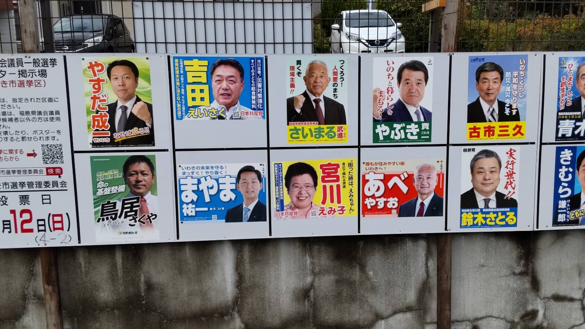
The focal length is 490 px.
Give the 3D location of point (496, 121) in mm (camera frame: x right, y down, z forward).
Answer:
(1619, -344, 3831)

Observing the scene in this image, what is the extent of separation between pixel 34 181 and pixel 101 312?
1.16m

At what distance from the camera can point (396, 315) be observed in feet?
13.6

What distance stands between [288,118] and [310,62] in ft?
1.48

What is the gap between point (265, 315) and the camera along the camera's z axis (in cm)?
412

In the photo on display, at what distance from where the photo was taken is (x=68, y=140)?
3.74 m

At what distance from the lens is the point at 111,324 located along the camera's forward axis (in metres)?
4.10

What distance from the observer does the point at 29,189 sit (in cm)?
381

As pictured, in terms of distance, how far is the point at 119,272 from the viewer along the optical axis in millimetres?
4038

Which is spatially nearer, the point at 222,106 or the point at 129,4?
the point at 222,106

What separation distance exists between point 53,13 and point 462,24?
333 centimetres

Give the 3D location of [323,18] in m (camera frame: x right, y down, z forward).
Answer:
(0.26, -1.23, 4.13)

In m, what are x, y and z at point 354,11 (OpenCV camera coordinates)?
(0.52, -1.27, 4.05)

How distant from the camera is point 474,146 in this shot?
385 cm

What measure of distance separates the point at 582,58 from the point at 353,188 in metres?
2.09

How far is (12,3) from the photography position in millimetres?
4015

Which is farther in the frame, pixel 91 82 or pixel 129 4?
pixel 129 4

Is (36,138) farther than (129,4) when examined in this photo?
No

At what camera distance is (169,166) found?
381 centimetres

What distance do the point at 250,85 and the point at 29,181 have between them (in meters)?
1.79

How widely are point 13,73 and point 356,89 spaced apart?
98.6 inches
